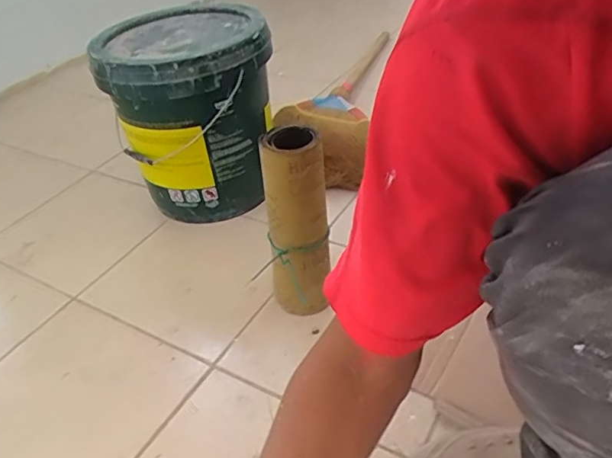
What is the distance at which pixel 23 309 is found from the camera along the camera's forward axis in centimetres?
89.3

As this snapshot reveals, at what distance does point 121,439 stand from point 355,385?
39.8 centimetres

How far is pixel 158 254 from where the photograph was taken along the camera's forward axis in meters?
0.962

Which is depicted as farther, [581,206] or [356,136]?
[356,136]

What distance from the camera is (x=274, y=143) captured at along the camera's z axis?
63.5 centimetres

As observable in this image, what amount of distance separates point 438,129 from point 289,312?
0.558 meters

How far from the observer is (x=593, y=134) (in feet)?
0.822

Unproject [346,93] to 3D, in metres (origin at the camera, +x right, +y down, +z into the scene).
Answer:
(0.104, -0.347, 1.341)

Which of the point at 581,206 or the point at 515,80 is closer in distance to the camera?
the point at 581,206

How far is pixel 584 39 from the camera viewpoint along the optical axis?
0.752 feet

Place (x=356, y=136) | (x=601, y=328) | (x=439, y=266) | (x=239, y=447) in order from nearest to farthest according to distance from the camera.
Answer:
(x=601, y=328) → (x=439, y=266) → (x=239, y=447) → (x=356, y=136)

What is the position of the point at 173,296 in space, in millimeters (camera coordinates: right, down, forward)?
(-220, 111, 875)

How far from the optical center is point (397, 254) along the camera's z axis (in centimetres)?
33.6

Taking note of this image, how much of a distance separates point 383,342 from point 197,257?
24.74 inches

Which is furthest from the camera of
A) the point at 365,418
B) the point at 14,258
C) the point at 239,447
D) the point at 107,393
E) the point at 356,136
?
the point at 356,136

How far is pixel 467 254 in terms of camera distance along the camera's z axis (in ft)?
1.082

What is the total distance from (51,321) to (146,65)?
1.446ft

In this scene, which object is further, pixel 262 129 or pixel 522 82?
pixel 262 129

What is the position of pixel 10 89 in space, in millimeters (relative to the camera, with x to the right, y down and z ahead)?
(-925, -437, 1629)

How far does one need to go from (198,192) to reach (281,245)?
318 mm

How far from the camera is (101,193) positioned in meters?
1.132

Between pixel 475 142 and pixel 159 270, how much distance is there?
74.9 centimetres

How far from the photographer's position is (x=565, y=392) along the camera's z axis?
207mm
